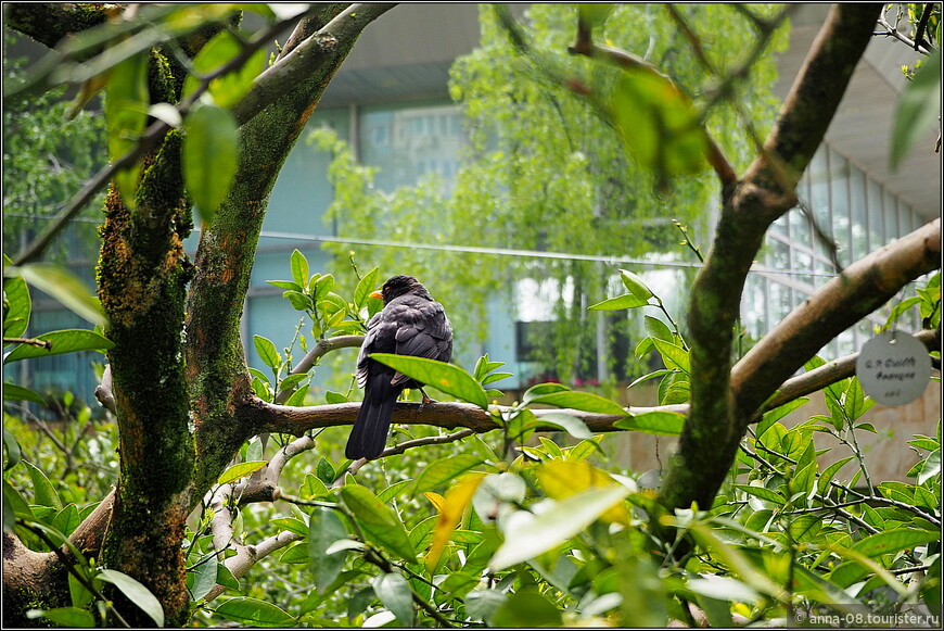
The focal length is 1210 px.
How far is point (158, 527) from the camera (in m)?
1.32
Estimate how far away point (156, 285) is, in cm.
125.6
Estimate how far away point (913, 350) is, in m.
1.23
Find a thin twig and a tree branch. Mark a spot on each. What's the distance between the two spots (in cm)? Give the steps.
Thin twig: at (139, 149), depth ≈ 100.2 cm
Tree branch: at (415, 417), depth ≈ 165.6 cm
Offset across the image ≈ 34.1 cm
Depth offset = 165.6 − 100.2 = 65.4 cm
Straight-line distance = √(offset across the image² + depth offset²) = √(34.1² + 65.4²) = 73.8 cm
